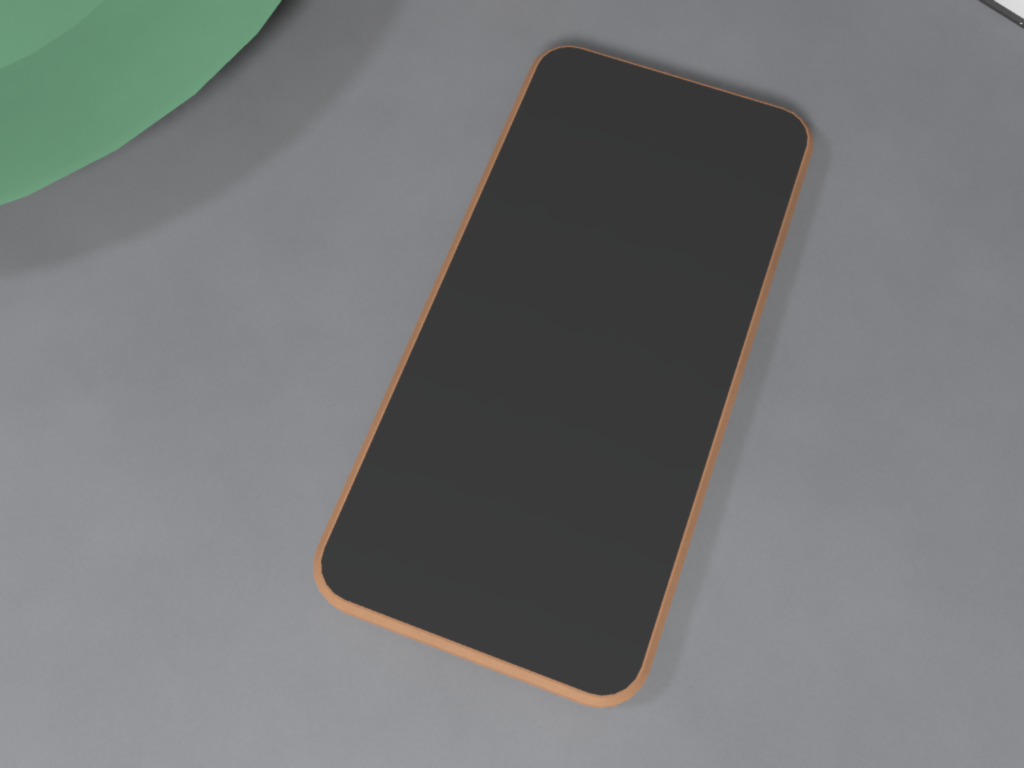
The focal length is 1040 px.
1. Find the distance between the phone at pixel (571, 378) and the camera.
238 mm
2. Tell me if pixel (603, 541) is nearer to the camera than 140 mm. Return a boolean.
false
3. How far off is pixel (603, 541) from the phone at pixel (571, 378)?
38 mm
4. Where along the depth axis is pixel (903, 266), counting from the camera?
258 mm
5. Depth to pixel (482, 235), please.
252 mm
